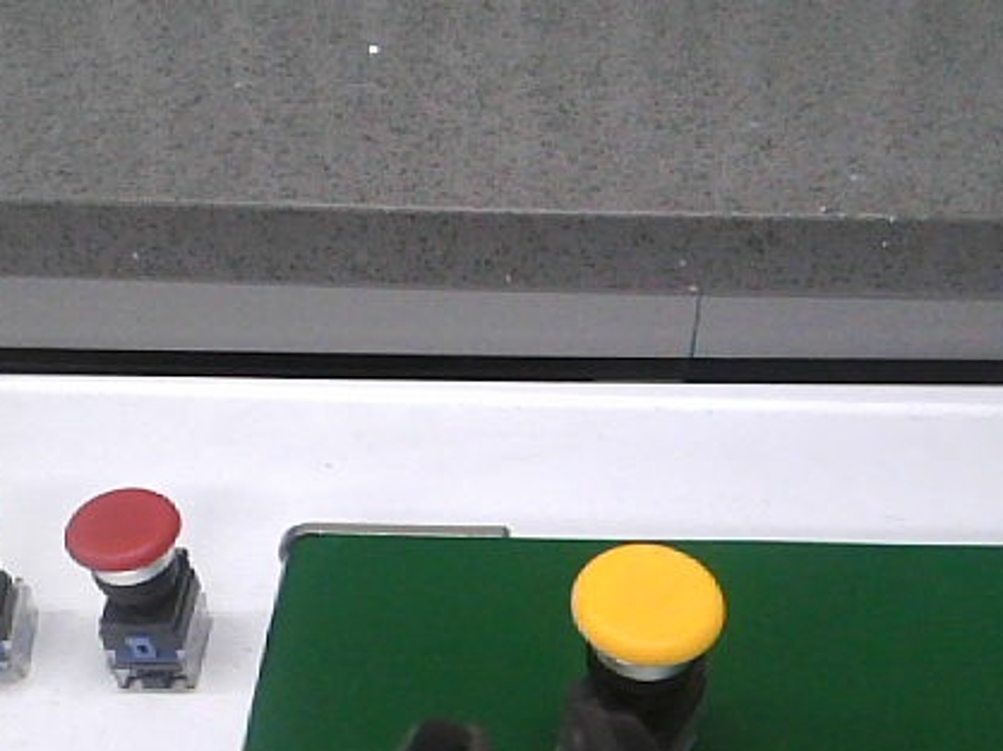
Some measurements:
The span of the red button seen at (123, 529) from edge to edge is 0.04 metres.
